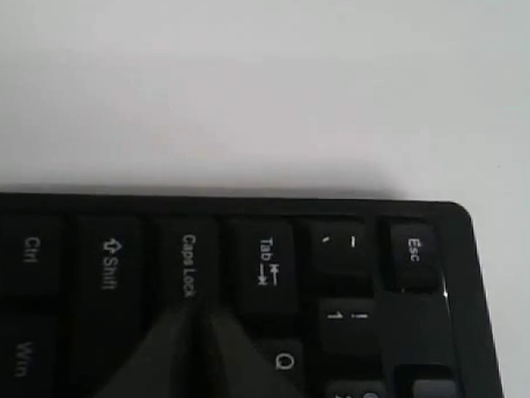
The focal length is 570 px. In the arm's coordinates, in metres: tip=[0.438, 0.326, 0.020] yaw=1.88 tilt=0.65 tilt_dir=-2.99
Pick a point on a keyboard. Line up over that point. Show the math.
Keyboard: pixel (356, 294)
Spot straight below the gripper: (177, 373)
Offset right in the picture: about 0.042 m
Offset up in the picture: about 0.019 m
Picture right, in the arm's axes = (cos(yaw), sin(yaw)) = (cos(1.88), sin(1.88)) = (-0.304, 0.953)
Picture up, in the arm's axes = (-sin(yaw), cos(yaw)) = (-0.953, -0.304)
Move = offset right * picture right + offset up * picture up = 0.042 * (-0.304, 0.953) + 0.019 * (-0.953, -0.304) = (-0.031, 0.034) m
Target = tip + move = (0.438, 0.326) + (-0.031, 0.034) = (0.407, 0.360) m
Length of the move = sqrt((-0.031)^2 + 0.034^2) = 0.046 m
Lined up already (within 0.02 m)? 0.046 >= 0.02, so no
